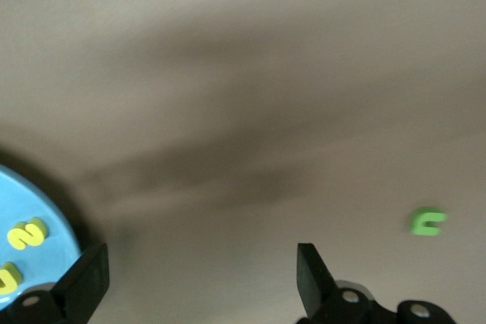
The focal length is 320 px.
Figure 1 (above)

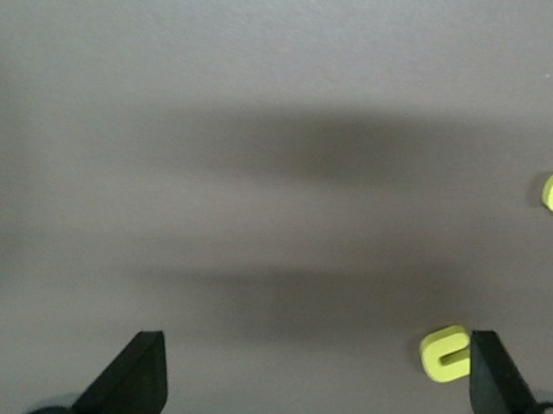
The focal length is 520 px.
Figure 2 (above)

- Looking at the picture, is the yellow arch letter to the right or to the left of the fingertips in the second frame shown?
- Right.
